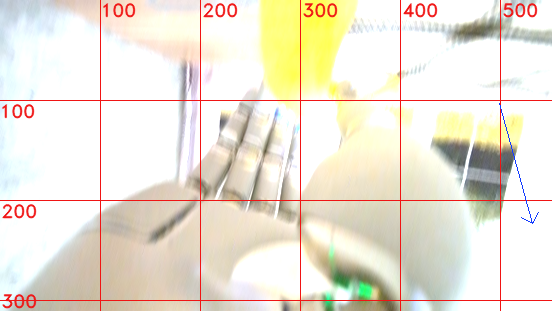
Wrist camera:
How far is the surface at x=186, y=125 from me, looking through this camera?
622 millimeters

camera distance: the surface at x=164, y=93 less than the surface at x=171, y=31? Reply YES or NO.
NO

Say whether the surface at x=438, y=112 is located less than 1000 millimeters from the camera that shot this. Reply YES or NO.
YES

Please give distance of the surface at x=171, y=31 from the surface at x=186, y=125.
294 millimeters

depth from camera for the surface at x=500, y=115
392 millimeters

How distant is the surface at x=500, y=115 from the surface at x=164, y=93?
839 millimeters

